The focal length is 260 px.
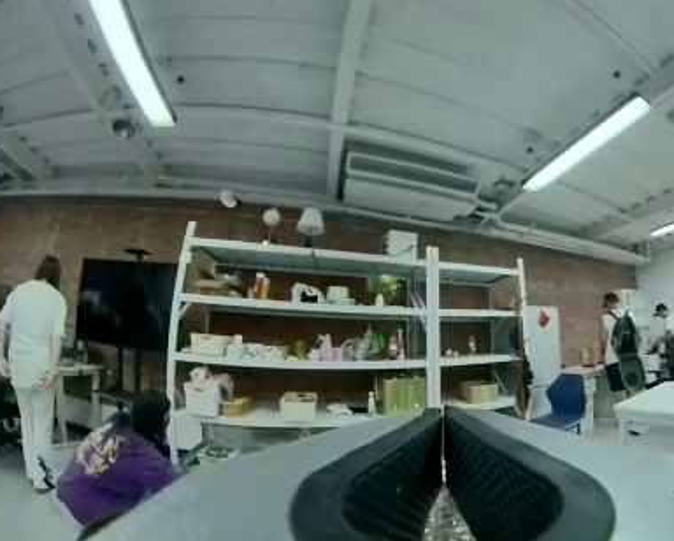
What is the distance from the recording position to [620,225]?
2282 millimetres

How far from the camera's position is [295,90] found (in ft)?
5.997

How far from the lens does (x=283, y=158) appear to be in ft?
8.739

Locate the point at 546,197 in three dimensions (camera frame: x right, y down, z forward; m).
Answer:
(2.434, -0.937, 2.455)

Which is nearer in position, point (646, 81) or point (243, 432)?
point (646, 81)

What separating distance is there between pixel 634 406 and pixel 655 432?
32.5cm

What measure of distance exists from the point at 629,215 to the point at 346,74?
12.736ft

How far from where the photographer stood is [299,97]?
1892 mm

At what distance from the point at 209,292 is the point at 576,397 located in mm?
3200

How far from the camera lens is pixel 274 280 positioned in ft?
8.826

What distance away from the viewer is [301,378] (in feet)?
8.054

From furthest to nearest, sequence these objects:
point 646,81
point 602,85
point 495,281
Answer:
point 495,281 → point 602,85 → point 646,81

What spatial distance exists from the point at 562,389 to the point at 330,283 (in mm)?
2473

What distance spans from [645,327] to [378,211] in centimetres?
488.6

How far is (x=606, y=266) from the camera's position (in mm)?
2950

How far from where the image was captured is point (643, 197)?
71.04 inches

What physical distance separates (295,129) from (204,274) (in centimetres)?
140.9

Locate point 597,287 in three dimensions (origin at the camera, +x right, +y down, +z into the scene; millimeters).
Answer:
(4015, 252, 2837)

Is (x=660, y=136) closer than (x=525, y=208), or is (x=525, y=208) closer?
(x=660, y=136)

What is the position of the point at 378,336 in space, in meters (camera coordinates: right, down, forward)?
(0.336, 0.571, 2.258)

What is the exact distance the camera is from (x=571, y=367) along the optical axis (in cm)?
243.4

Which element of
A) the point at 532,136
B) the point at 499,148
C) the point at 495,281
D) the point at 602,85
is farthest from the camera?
the point at 495,281

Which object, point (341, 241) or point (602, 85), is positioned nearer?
point (602, 85)
